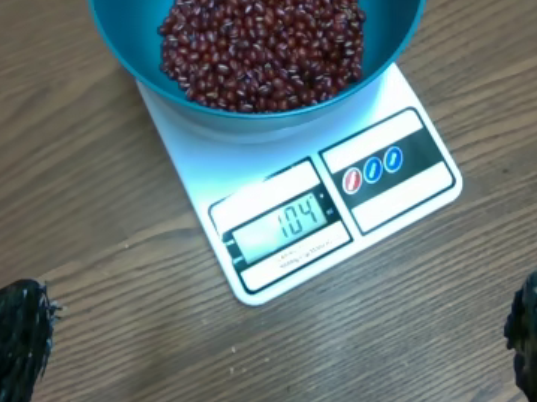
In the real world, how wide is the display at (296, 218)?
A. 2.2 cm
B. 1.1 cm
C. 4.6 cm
A
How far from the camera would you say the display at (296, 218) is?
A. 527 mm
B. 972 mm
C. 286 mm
C
